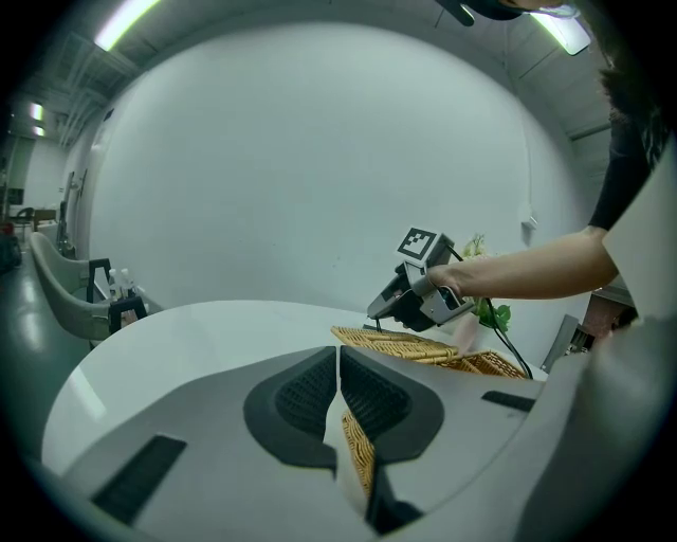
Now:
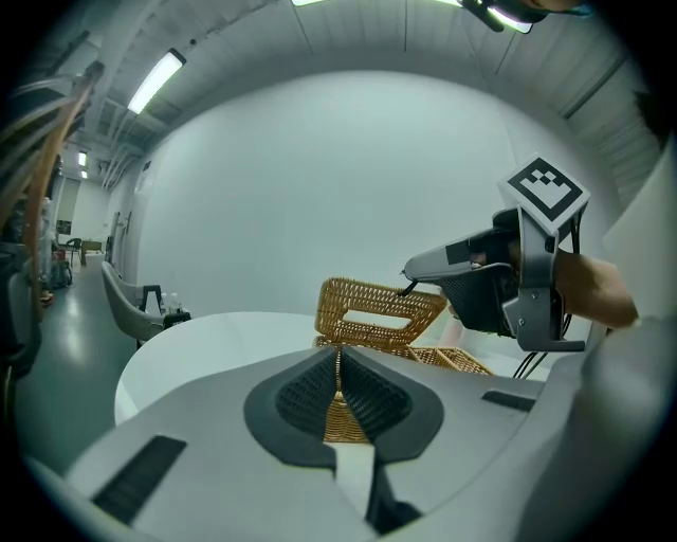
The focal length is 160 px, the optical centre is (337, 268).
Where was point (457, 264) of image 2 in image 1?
moved
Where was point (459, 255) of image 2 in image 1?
moved
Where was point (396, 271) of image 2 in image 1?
hidden
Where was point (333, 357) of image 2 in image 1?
on the gripper
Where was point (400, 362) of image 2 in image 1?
on the gripper
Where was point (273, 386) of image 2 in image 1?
on the gripper
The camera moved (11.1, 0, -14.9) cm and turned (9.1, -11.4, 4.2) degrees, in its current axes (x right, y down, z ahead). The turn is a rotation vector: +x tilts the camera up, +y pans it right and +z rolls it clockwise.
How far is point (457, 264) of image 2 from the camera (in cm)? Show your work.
In image 1: it moved, so can't triangulate
Depth by eye ≈ 12.7 cm
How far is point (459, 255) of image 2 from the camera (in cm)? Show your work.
In image 1: it moved, so can't triangulate
Depth by eye ≈ 12.6 cm
